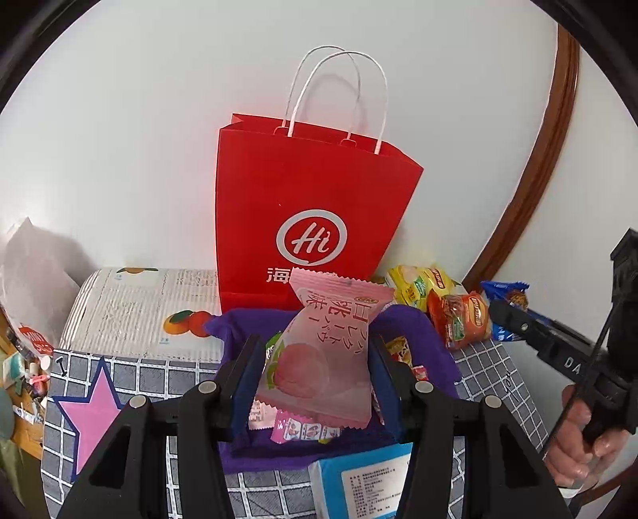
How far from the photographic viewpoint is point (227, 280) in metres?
0.314

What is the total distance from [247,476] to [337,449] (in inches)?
4.26

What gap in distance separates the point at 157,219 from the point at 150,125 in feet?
0.506

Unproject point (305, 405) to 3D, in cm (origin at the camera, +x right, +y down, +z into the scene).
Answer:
(-0.4, 5.6, 9.7)

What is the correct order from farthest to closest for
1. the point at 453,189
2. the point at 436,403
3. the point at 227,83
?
the point at 453,189 → the point at 227,83 → the point at 436,403

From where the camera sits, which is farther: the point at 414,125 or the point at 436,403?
the point at 414,125

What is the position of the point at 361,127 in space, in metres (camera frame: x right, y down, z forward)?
(0.069, -0.223, 0.314)

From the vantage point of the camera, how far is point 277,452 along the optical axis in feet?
0.734

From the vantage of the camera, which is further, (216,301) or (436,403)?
(216,301)

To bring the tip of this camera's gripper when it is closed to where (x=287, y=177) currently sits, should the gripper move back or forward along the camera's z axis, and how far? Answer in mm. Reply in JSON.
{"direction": "forward", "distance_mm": 94}

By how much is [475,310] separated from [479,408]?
0.449 metres

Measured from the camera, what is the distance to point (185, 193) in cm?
31.8

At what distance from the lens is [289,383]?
103 mm

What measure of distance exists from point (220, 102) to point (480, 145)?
48.1cm

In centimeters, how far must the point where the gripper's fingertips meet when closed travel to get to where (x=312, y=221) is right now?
16.8

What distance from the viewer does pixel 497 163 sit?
401 millimetres

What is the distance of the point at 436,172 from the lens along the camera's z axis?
0.394 metres

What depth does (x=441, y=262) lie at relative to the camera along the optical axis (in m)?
0.586

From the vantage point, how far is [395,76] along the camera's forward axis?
257mm

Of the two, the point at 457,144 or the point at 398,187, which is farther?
the point at 457,144

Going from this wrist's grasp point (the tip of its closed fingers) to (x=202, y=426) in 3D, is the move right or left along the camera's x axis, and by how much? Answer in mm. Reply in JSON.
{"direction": "left", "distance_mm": 32}

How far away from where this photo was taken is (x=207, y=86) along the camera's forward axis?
221 mm

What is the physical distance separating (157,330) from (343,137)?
38.6 cm

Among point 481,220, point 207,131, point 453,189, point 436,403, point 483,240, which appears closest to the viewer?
point 436,403

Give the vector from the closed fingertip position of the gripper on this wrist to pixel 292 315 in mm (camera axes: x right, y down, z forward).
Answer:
(-31, 20, 218)

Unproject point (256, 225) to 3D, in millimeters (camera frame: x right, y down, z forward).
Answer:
(-64, -57, 259)

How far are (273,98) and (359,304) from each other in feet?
0.971
